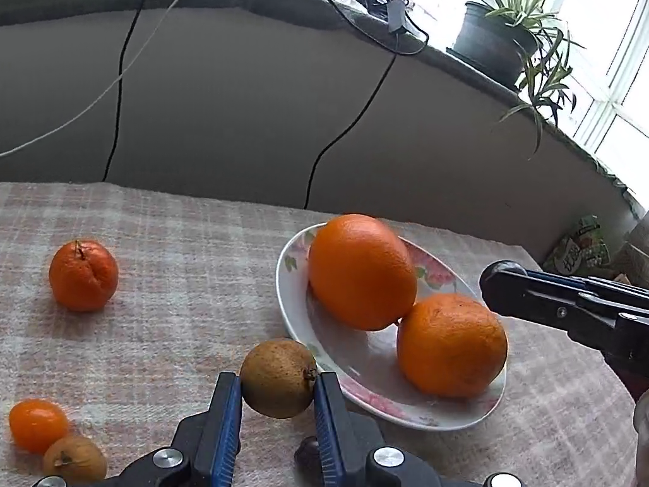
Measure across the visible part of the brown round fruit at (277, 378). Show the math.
Physical span: about 2.6 cm
Endpoints: (277, 338), (277, 419)
Apparent span = 419 - 338 = 81 px
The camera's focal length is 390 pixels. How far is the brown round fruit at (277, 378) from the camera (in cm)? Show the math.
Depth = focal length * physical span / apparent span = 390 * 2.6 / 81 = 12.5 cm
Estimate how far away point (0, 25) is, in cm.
25.5
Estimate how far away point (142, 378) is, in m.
0.190
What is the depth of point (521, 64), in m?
0.466
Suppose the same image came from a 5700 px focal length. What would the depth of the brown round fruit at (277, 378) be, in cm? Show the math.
Depth = focal length * physical span / apparent span = 5700 * 2.6 / 81 = 183.0 cm
